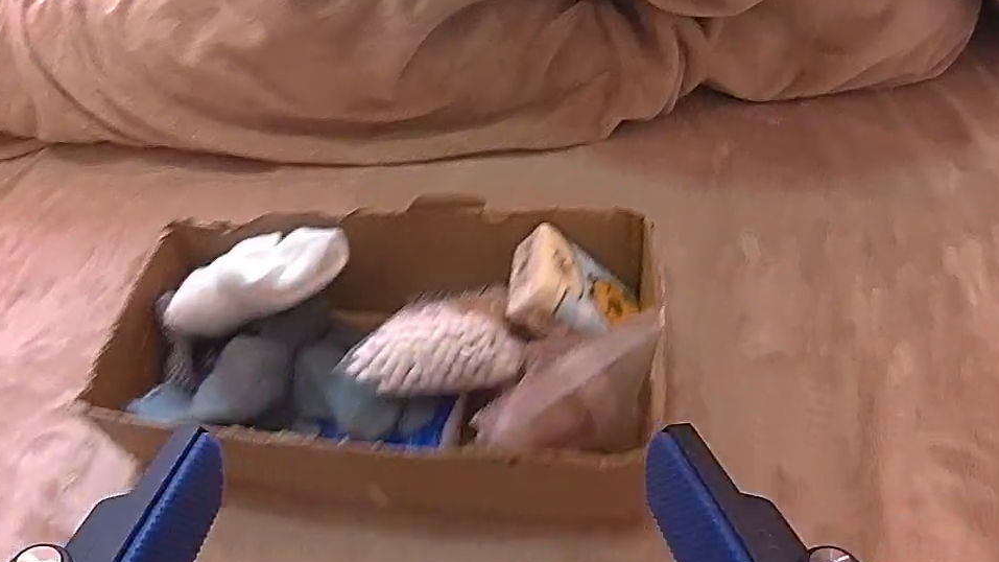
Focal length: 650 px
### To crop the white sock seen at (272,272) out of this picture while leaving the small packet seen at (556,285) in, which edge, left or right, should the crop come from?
left

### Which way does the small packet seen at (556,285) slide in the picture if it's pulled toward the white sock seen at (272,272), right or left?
left

